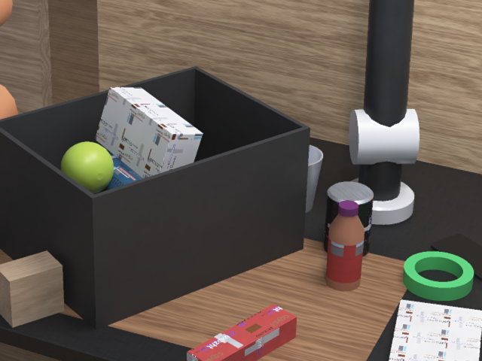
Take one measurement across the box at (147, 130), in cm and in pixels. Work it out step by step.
Real span ≈ 10.8 cm
Edge pixels: (124, 162), (165, 106)
Span in the image = √((165 - 124)² + (162 - 106)²) = 69 px
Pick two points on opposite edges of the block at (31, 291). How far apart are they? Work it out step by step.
Real span ≈ 9.4 cm
Edge pixels: (21, 258), (39, 318)
Span in the image = √((39 - 21)² + (318 - 258)²) = 63 px
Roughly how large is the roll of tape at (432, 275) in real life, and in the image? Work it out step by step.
Real span ≈ 10.7 cm
Edge pixels: (403, 272), (472, 280)
Span in the image = √((472 - 403)² + (280 - 272)²) = 69 px
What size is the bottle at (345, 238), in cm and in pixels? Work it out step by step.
Real span ≈ 14.4 cm
Edge pixels: (342, 290), (349, 200)
Span in the image = √((349 - 342)² + (290 - 200)²) = 90 px
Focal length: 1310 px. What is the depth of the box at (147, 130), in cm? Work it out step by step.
Depth = focal length · real span / span in the image = 1310 · 10.8 / 69 = 205.0 cm
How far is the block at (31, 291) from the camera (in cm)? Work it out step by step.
Depth = focal length · real span / span in the image = 1310 · 9.4 / 63 = 195.5 cm
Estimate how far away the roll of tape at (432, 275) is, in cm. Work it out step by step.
Depth = focal length · real span / span in the image = 1310 · 10.7 / 69 = 203.1 cm
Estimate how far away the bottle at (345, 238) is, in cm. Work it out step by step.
Depth = focal length · real span / span in the image = 1310 · 14.4 / 90 = 209.6 cm
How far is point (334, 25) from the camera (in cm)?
239.6
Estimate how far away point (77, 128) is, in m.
2.126
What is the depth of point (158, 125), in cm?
197.9
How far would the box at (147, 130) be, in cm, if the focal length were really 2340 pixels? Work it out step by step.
Depth = focal length · real span / span in the image = 2340 · 10.8 / 69 = 366.3 cm
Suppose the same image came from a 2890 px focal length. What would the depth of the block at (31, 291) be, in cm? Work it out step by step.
Depth = focal length · real span / span in the image = 2890 · 9.4 / 63 = 431.2 cm
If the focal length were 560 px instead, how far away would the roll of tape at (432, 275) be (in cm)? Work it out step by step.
Depth = focal length · real span / span in the image = 560 · 10.7 / 69 = 86.8 cm
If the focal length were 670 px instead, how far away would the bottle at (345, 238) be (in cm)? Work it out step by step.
Depth = focal length · real span / span in the image = 670 · 14.4 / 90 = 107.2 cm
